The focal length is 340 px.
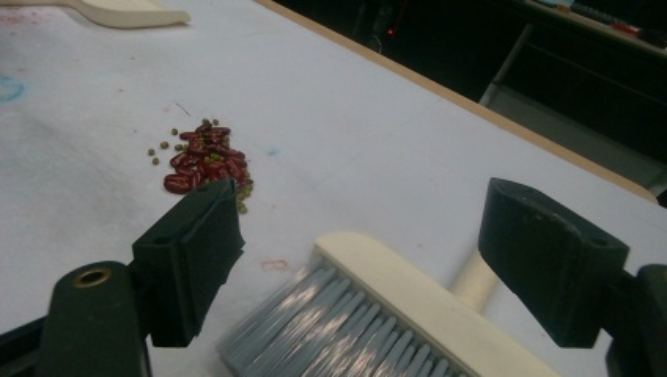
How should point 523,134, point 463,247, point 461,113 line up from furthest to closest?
point 523,134 → point 461,113 → point 463,247

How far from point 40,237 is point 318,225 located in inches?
5.80

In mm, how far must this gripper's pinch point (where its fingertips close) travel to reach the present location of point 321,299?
82

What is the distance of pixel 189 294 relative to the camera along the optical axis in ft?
0.225

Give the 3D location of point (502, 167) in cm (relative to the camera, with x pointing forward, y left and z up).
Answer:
(34.5, -17.2, 2.1)

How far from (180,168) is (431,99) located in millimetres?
320

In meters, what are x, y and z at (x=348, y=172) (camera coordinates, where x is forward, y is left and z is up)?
(0.274, -0.012, 0.013)

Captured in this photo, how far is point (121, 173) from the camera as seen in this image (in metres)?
0.214

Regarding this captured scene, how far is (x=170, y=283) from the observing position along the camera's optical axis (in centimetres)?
6.5

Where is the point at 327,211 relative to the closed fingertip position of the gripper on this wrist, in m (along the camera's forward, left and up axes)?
(0.123, 0.012, -0.009)

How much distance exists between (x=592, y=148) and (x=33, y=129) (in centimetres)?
180.4

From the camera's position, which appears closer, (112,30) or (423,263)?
(423,263)

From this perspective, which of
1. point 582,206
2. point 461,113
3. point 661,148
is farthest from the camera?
point 661,148

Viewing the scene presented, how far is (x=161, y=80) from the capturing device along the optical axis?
30.6 centimetres

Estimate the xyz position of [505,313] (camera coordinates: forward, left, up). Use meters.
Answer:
(0.209, -0.106, -0.077)

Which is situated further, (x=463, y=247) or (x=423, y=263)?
(x=463, y=247)

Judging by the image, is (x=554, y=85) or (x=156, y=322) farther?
(x=554, y=85)

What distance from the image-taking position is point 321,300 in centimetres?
17.5

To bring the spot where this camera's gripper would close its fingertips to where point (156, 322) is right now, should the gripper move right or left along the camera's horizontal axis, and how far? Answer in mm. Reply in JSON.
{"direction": "left", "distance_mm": 43}

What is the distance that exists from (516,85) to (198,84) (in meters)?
1.549

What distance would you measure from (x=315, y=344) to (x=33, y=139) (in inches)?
8.65

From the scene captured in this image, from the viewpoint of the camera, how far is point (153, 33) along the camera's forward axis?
14.68 inches

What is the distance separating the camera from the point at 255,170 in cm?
24.7

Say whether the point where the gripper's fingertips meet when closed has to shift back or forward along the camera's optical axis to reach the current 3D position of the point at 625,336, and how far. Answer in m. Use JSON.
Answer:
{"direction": "back", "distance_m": 0.050}

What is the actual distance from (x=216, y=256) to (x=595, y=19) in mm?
1446

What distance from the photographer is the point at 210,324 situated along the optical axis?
0.523ft

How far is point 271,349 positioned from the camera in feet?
0.493
